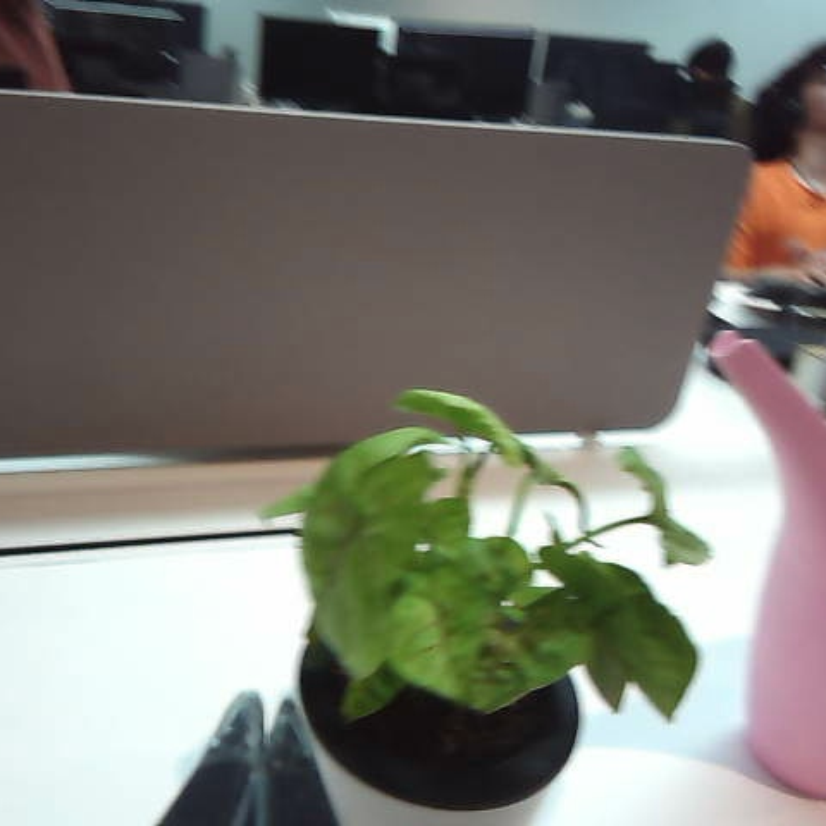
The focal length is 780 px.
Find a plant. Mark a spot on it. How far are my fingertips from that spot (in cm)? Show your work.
Where the fingertips would meet: pixel (268, 728), depth ~ 9.5 cm
Plant: pixel (477, 620), depth ~ 27.6 cm
Forward = object depth - fingertip depth = 27.6 - 9.5 = 18.1 cm
Right of the fingertips ~ 5.6 cm
Down from the fingertips ~ 3.4 cm
Distance = sqrt(forward**2 + right**2 + down**2) = sqrt(18.1**2 + 5.6**2 + 3.4**2) = 19.2 cm
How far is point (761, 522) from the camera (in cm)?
78.2
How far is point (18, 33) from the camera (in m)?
1.622
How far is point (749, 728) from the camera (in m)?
0.510
